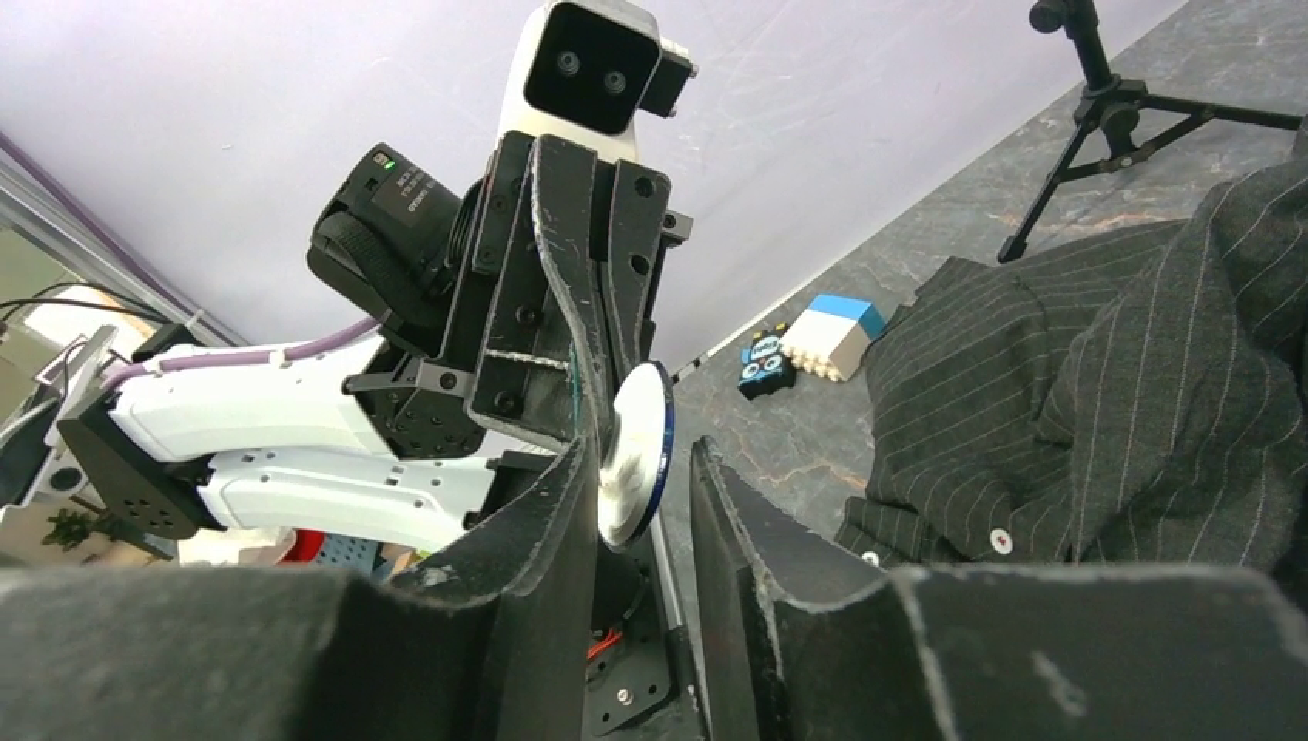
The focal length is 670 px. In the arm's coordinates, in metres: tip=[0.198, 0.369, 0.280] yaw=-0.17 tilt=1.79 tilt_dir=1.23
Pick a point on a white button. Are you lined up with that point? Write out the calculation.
White button: at (1001, 541)
Where the gripper would land, going straight down: (643, 447)
Gap right in the image ≈ 0.050 m
Gap up in the image ≈ 0.089 m (measured in the arm's xy plane; from this camera angle, the point appears below the landing spot)
Image right, in the arm's axes = (cos(yaw), sin(yaw)) = (cos(-0.17), sin(-0.17)) = (0.986, -0.169)
Image up, in the arm's axes = (-sin(yaw), cos(yaw)) = (0.169, 0.986)
Move = gap right * image right + gap up * image up = 0.050 * (0.986, -0.169) + 0.089 * (0.169, 0.986) = (0.064, 0.079) m
Target = tip + move = (0.198, 0.369) + (0.064, 0.079) = (0.262, 0.448) m
Length of the move = sqrt(0.064^2 + 0.079^2) = 0.102 m
Lined up (within 0.02 m)? 0.102 >= 0.02, so no
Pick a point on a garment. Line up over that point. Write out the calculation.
Garment: at (1088, 369)
Where the gripper would land, going straight down: (643, 447)
Gap right in the image ≈ 0.108 m
Gap up in the image ≈ 0.088 m
Image right, in the arm's axes = (cos(yaw), sin(yaw)) = (cos(-0.17), sin(-0.17)) = (0.986, -0.169)
Image up, in the arm's axes = (-sin(yaw), cos(yaw)) = (0.169, 0.986)
Move = gap right * image right + gap up * image up = 0.108 * (0.986, -0.169) + 0.088 * (0.169, 0.986) = (0.121, 0.069) m
Target = tip + move = (0.198, 0.369) + (0.121, 0.069) = (0.319, 0.438) m
Length of the move = sqrt(0.121^2 + 0.069^2) = 0.139 m
Lined up before moving (within 0.02 m)? 0.139 >= 0.02, so no
